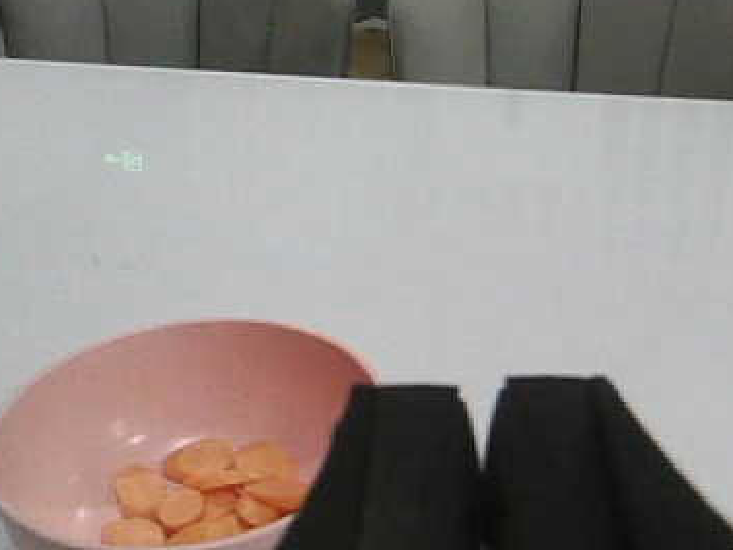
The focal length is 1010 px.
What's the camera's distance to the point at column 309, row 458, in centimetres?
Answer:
Its depth is about 41.2 centimetres.
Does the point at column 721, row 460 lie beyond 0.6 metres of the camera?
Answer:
nope
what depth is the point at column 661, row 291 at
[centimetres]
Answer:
The depth is 56.0 centimetres.
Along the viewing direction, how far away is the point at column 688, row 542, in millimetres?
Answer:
Roughly 83 millimetres from the viewpoint.
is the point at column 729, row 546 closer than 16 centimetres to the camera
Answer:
yep
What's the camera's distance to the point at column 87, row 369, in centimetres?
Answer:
The depth is 40.9 centimetres.
